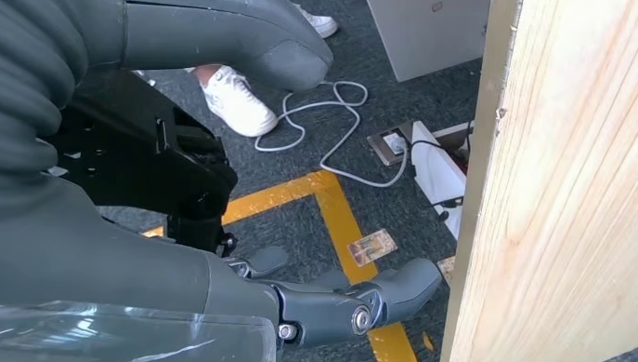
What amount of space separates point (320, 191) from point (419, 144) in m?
0.287

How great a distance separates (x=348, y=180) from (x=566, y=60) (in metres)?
0.875

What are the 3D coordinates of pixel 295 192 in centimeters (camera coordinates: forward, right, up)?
(101.9, -5.7, -2.7)

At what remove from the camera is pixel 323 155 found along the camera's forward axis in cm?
109.2

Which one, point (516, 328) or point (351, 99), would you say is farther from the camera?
point (351, 99)

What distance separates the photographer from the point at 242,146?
1.179 m

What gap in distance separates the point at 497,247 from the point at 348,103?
3.429ft

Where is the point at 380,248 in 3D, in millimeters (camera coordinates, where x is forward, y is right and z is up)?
(866, 134, -146)

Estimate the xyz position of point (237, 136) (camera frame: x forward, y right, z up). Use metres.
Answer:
(1.217, -0.246, 0.136)

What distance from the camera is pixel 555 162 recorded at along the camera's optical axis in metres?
0.192

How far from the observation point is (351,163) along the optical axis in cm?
106.1

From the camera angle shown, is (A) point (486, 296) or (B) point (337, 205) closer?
(A) point (486, 296)

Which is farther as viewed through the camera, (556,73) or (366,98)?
(366,98)

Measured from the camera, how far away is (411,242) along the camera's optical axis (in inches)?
34.04

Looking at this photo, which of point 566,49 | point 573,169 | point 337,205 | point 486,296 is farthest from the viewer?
point 337,205

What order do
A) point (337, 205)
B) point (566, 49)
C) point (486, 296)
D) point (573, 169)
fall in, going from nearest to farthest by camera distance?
point (566, 49) < point (573, 169) < point (486, 296) < point (337, 205)

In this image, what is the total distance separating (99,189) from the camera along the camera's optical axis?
0.382m

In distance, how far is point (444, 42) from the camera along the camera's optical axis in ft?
4.146

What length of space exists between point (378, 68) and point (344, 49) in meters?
0.191

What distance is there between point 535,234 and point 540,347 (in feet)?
0.916

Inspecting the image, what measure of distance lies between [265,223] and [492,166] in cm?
82.4

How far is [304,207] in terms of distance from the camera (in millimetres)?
983

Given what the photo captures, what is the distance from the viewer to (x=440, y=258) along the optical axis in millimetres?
826
